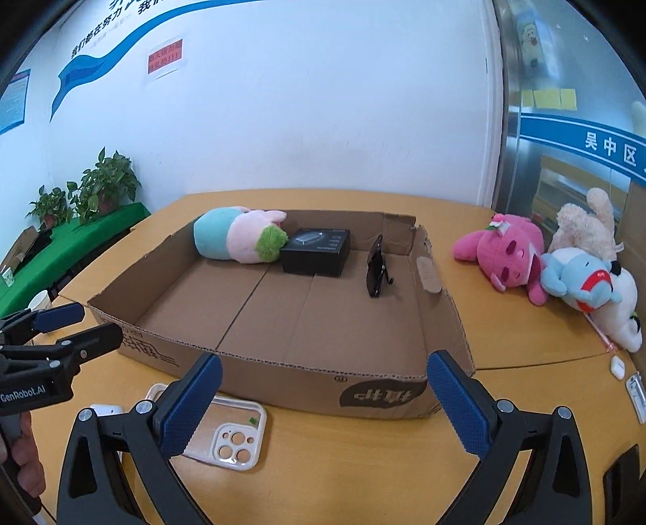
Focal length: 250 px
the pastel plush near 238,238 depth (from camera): 39.5 cm.
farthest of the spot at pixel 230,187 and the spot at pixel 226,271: The spot at pixel 230,187.
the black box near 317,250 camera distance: 38.7 cm.
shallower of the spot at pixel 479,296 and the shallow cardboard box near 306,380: The shallow cardboard box near 306,380.
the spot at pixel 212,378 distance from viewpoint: 9.3 cm.
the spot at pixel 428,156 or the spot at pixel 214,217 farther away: The spot at pixel 428,156.
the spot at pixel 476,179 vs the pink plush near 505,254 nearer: The pink plush near 505,254.
